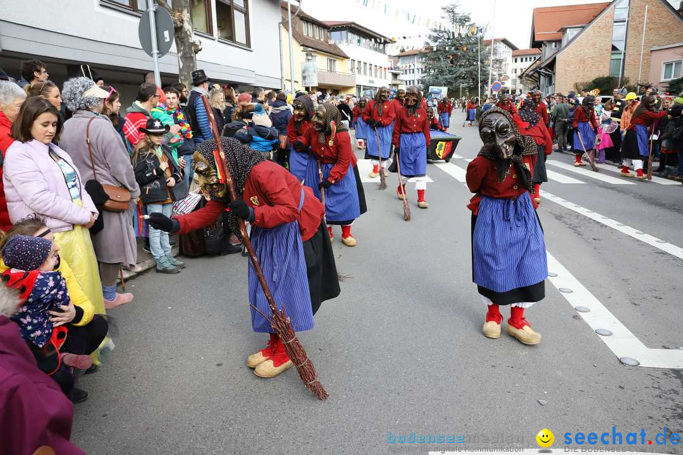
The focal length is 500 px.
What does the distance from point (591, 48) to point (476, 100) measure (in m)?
10.3

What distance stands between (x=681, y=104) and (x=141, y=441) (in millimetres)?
12001

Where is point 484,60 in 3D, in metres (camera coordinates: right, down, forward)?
(17.79, -20.69, 61.97)

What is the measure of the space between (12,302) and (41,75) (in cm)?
438

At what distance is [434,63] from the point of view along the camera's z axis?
62688 mm

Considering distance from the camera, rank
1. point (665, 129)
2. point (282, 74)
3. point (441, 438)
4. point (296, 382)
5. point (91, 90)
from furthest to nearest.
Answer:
point (282, 74) → point (665, 129) → point (91, 90) → point (296, 382) → point (441, 438)

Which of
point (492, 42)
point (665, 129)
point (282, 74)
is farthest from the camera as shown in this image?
point (492, 42)

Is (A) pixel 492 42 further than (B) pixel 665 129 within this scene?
Yes

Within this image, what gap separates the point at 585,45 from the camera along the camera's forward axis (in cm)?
3681

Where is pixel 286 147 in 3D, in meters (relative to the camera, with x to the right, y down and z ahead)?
(-0.73, -1.06, 6.59)

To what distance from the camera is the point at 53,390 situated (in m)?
1.33

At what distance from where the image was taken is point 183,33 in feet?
27.0

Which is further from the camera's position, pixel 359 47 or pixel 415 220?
pixel 359 47

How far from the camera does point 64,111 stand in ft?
17.6

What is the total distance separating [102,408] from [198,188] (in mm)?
1463

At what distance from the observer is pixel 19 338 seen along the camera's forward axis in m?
1.41

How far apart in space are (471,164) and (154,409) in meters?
2.70

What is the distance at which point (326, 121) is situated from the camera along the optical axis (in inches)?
220

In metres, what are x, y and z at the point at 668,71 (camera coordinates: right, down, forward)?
(21.44, -10.21, 32.69)

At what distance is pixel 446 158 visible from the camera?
13.6 m

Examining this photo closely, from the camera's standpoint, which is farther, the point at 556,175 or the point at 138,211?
the point at 556,175

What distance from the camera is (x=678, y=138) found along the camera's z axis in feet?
34.7

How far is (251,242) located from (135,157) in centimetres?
239
